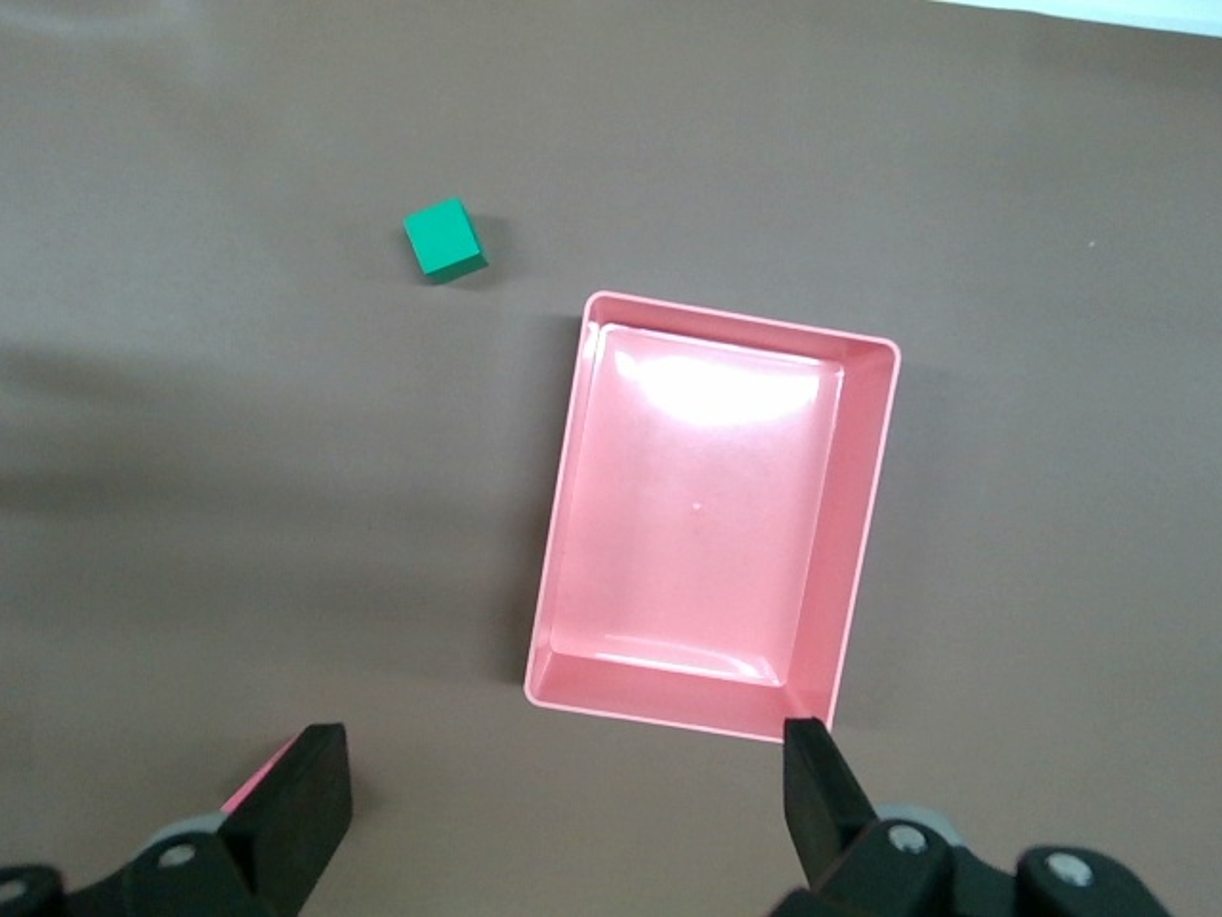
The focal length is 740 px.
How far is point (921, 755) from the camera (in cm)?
67.7
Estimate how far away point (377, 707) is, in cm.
67.0
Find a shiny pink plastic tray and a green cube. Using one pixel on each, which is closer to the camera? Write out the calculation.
Shiny pink plastic tray: at (722, 457), depth ≈ 65.5 cm
Green cube: at (443, 237), depth ≈ 59.2 cm
Depths: 59.2 < 65.5
Closer to the camera: green cube
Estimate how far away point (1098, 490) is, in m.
0.66
